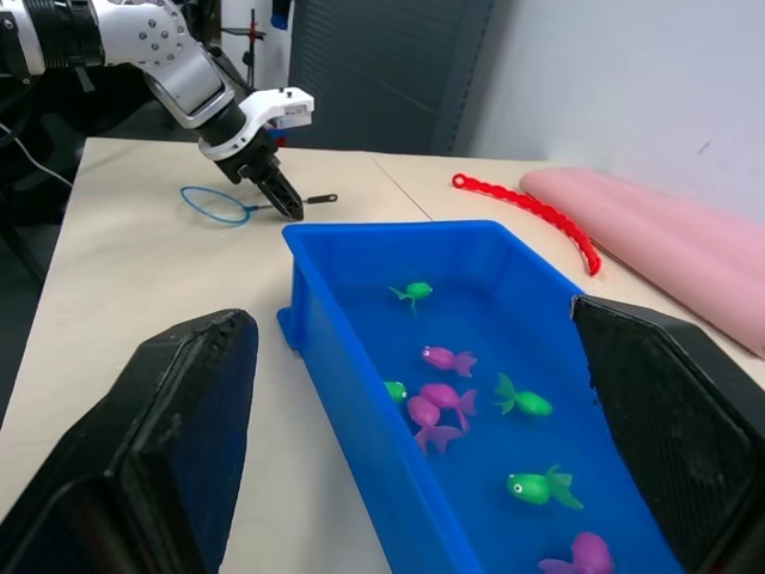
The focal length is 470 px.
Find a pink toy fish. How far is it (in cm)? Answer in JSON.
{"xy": [439, 358], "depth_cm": 33.6}
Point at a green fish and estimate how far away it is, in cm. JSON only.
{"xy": [534, 489], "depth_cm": 25.1}
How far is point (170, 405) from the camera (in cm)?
6.0
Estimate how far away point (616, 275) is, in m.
0.583
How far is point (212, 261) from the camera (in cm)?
42.3
